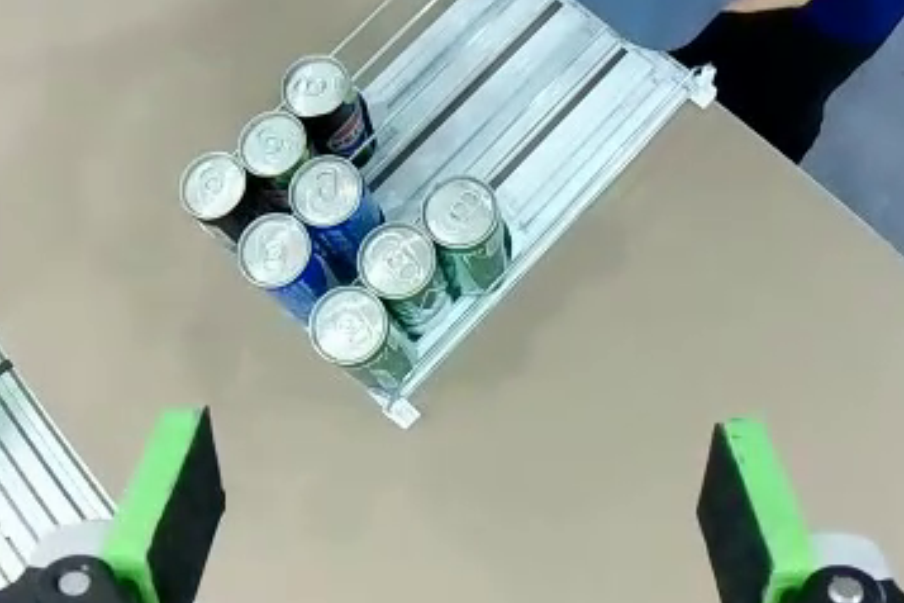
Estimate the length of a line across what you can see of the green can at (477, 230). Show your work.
Physical size ≈ 4.4 cm
Edge pixels: (438, 247), (501, 220)
Apparent size = √((501 − 438)² + (247 − 220)²) = 69 px
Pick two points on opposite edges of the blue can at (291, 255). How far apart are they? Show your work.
Physical size ≈ 4.7 cm
Edge pixels: (265, 290), (308, 234)
Apparent size = √((308 − 265)² + (290 − 234)²) = 71 px
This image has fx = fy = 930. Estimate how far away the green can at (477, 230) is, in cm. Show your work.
Depth = focal length × physical size / apparent size = 930 × 4.4 / 69 = 59.3 cm
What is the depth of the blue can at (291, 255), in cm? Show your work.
Depth = focal length × physical size / apparent size = 930 × 4.7 / 71 = 61.6 cm
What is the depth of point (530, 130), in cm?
76.4
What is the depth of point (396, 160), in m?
0.773
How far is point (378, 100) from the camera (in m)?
0.793
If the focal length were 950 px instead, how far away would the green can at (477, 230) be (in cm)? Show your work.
Depth = focal length × physical size / apparent size = 950 × 4.4 / 69 = 60.6 cm
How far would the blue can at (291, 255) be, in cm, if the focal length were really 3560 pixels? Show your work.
Depth = focal length × physical size / apparent size = 3560 × 4.7 / 71 = 235.7 cm
